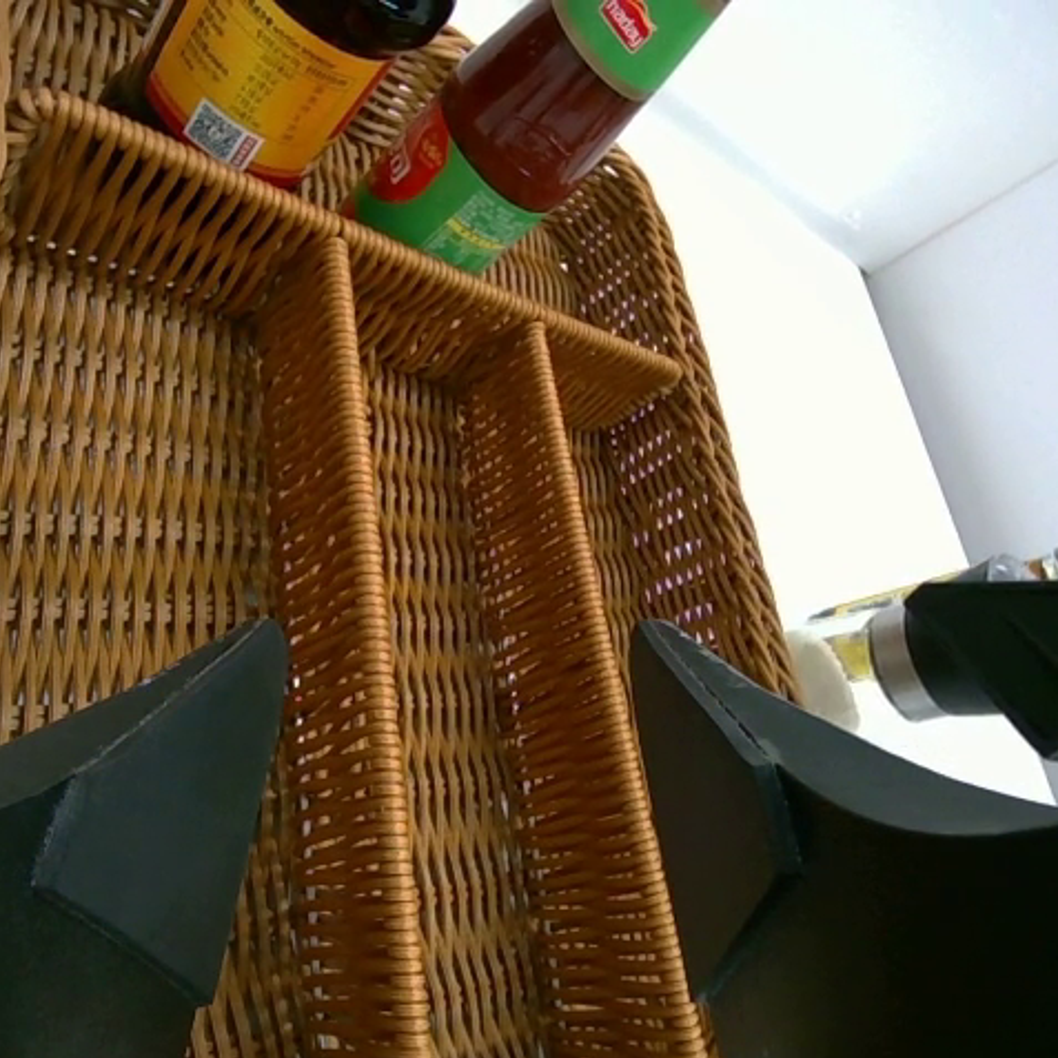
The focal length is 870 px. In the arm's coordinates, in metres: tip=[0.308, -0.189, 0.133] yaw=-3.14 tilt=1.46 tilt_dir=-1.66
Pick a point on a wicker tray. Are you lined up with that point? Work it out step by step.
Wicker tray: pixel (189, 404)
Where the gripper would land if lowered straight down: (185, 779)
Error right in the image ≈ -0.021 m
Error up in the image ≈ 0.110 m
Image right, in the arm's axes = (cos(yaw), sin(yaw)) = (cos(-3.14), sin(-3.14)) = (-1.000, -0.002)
Image up, in the arm's axes = (-sin(yaw), cos(yaw)) = (0.002, -1.000)
Move = error right * image right + error up * image up = -0.021 * (-1.000, -0.002) + 0.110 * (0.002, -1.000) = (0.021, -0.110) m
Goal = tip + move = (0.308, -0.189) + (0.021, -0.110) = (0.329, -0.299) m
Distance to move = sqrt(0.021^2 + (-0.110)^2) = 0.112 m
Lined up (within 0.02 m)? 0.112 >= 0.02, so no
